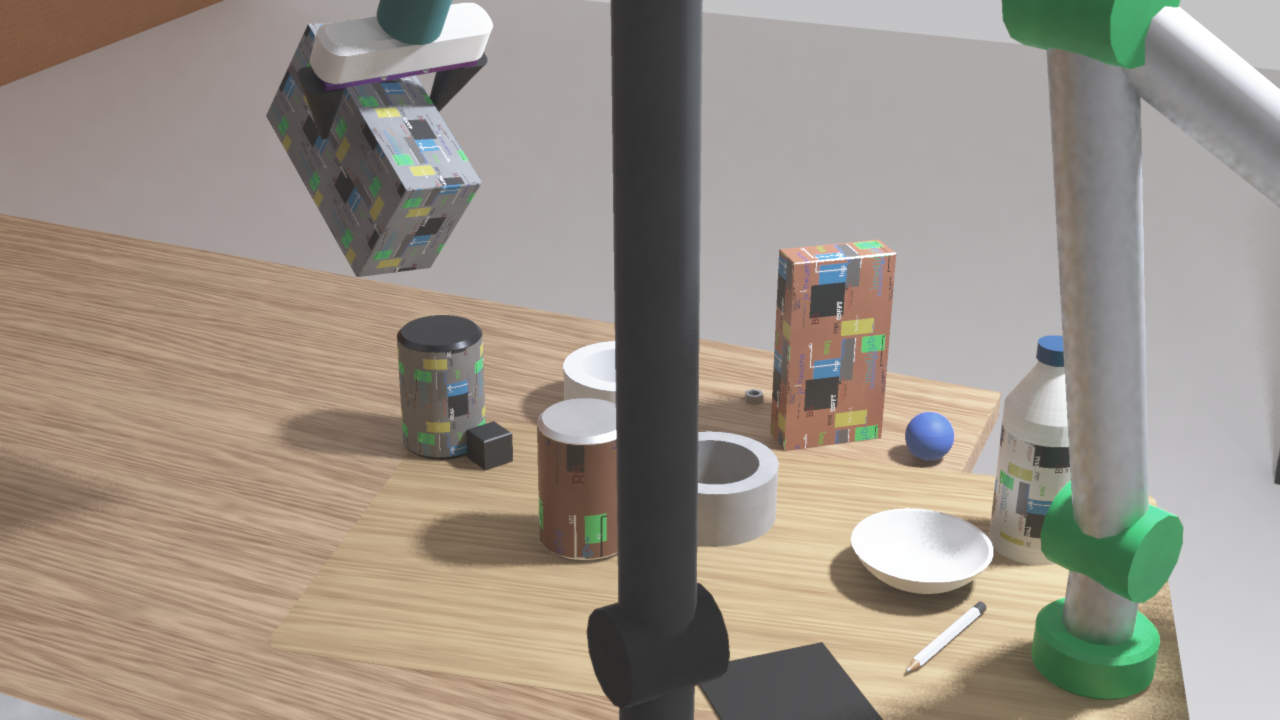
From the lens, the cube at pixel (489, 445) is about 1.36 m away.
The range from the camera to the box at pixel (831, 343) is 1.38 m.
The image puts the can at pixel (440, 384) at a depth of 1.35 m.
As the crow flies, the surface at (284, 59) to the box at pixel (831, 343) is 4.19 m.
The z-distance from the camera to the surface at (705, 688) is 1.09 m.
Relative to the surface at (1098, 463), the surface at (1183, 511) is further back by 1.57 m.
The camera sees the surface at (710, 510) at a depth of 1.25 m.
